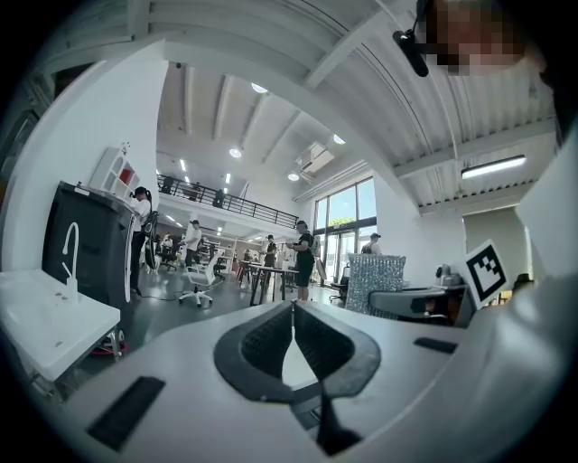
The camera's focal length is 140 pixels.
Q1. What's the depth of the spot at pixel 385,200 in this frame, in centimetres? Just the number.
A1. 339.9

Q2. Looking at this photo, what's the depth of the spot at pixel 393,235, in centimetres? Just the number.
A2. 305.7

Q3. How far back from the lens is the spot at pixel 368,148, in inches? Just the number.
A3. 54.6

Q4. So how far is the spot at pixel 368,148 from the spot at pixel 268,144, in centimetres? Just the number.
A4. 470.8

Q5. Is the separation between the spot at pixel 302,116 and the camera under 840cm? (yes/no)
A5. Yes

